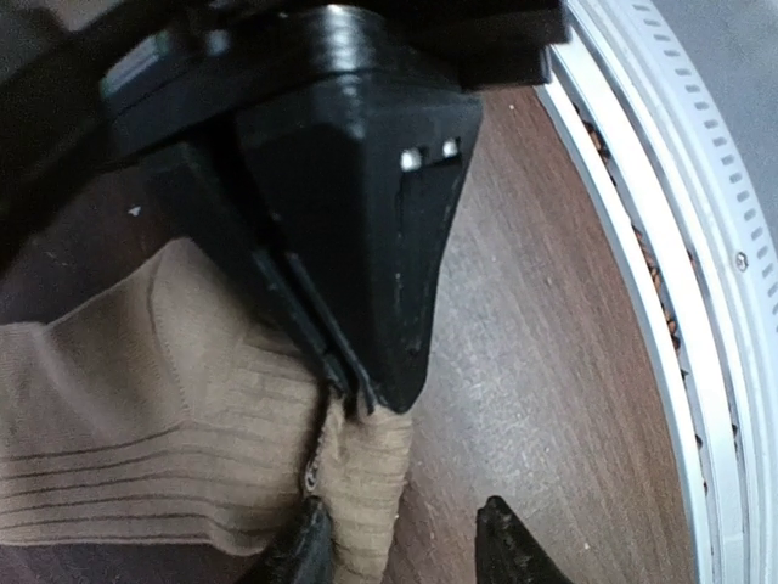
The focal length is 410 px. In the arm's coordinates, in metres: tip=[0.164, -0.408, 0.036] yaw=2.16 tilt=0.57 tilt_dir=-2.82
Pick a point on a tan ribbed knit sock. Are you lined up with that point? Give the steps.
Tan ribbed knit sock: at (161, 410)
Spot straight below the gripper: (398, 503)
Offset right in the picture: about -0.069 m
Offset up in the picture: about 0.023 m
Picture right, in the arm's axes = (cos(yaw), sin(yaw)) = (cos(2.16), sin(2.16)) = (-0.556, 0.831)
Picture up, in the arm's axes = (-sin(yaw), cos(yaw)) = (-0.831, -0.556)
Move = offset right * picture right + offset up * picture up = -0.069 * (-0.556, 0.831) + 0.023 * (-0.831, -0.556) = (0.019, -0.070) m
Target = tip + move = (0.164, -0.408) + (0.019, -0.070) = (0.183, -0.478) m
Distance to move = sqrt(0.019^2 + (-0.070)^2) = 0.073 m
Lined up (within 0.02 m)? 0.073 >= 0.02, so no
